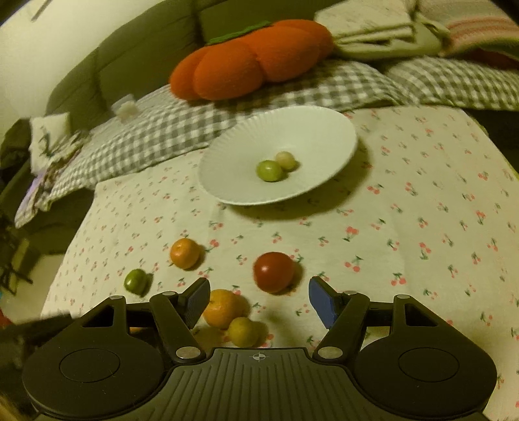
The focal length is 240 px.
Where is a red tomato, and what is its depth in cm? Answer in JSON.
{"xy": [274, 272], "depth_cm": 20.1}
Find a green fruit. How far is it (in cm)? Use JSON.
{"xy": [268, 171], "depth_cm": 29.4}
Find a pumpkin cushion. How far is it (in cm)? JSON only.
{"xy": [250, 58], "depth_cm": 33.8}
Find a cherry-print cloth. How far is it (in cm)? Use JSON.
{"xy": [405, 243], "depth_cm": 19.9}
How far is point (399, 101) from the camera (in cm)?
31.5
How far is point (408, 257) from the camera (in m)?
0.19
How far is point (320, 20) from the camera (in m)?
0.50
